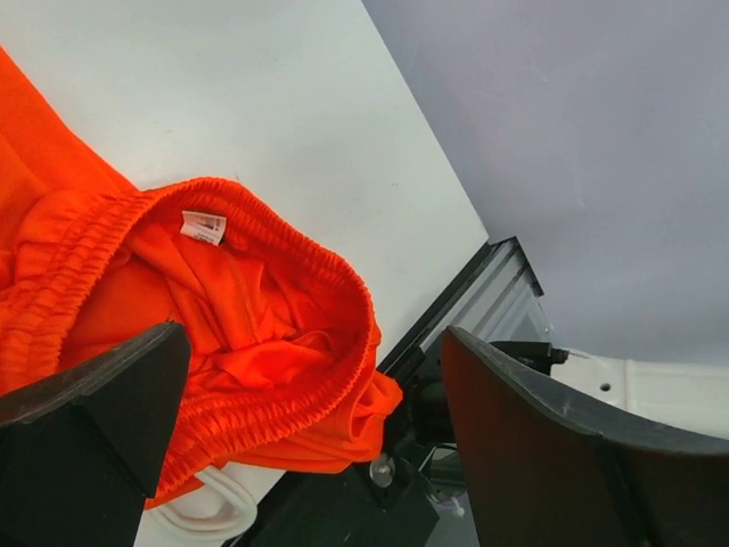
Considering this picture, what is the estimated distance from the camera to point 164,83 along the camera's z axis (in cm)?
38.3

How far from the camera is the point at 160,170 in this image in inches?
14.30

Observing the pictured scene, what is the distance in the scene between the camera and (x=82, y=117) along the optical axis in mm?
332

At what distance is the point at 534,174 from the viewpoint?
25.37 inches

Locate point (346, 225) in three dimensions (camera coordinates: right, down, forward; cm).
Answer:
(-1.8, -4.7, 48.6)

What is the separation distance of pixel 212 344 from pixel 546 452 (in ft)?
0.90

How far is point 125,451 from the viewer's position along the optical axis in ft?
0.33

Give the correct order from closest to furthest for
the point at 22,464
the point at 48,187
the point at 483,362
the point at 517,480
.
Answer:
the point at 22,464 < the point at 517,480 < the point at 483,362 < the point at 48,187

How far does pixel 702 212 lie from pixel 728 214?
0.90 inches

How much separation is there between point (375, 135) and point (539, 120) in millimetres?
209

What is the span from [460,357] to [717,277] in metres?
0.59

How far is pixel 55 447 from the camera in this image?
7.6 cm

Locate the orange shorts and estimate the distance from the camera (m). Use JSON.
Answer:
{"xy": [237, 308], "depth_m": 0.319}

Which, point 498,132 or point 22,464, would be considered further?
point 498,132

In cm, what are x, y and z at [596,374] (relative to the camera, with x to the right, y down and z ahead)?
(16.2, 7.1, 35.9)

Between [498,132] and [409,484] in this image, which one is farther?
[498,132]

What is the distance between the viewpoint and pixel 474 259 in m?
0.64

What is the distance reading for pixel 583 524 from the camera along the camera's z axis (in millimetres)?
67
